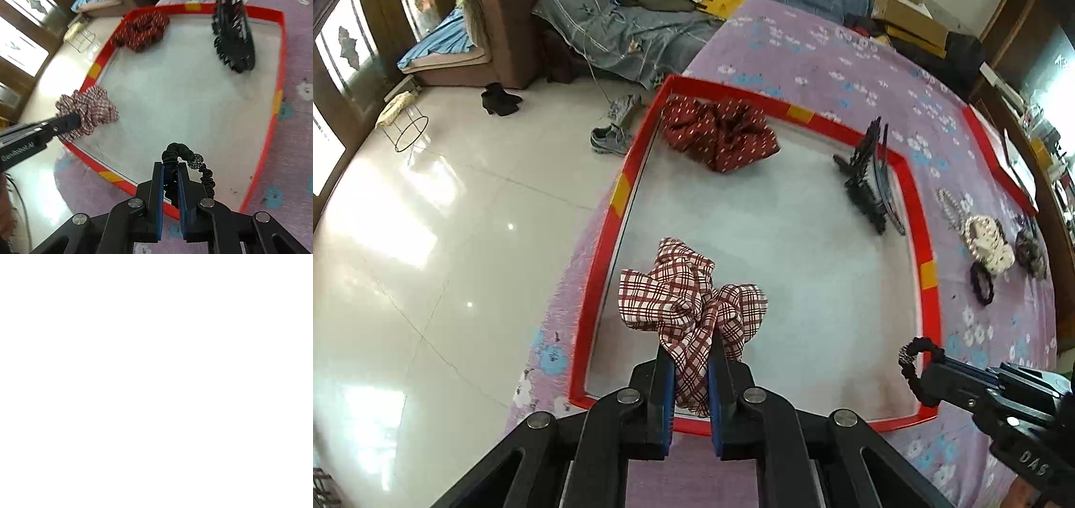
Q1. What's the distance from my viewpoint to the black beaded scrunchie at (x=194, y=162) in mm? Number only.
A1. 126

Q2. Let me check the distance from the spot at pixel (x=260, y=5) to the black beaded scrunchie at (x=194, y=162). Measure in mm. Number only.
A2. 266

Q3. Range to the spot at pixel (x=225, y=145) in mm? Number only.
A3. 167

